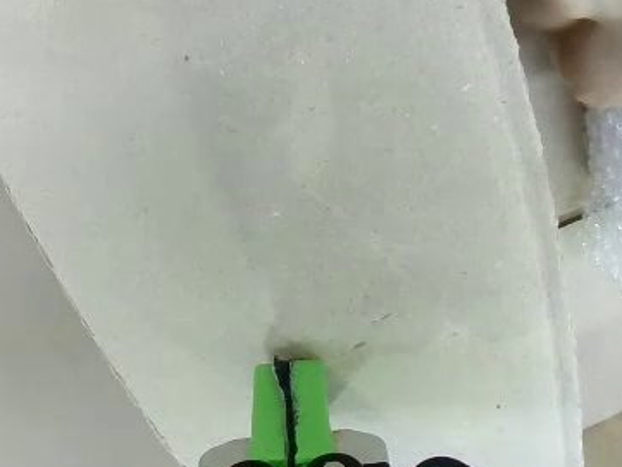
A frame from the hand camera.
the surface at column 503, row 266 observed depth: 5.1 inches
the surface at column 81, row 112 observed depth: 4.6 inches
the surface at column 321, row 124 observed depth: 4.6 inches
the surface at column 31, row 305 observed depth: 9.0 inches
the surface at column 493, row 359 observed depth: 5.5 inches
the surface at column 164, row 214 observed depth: 5.0 inches
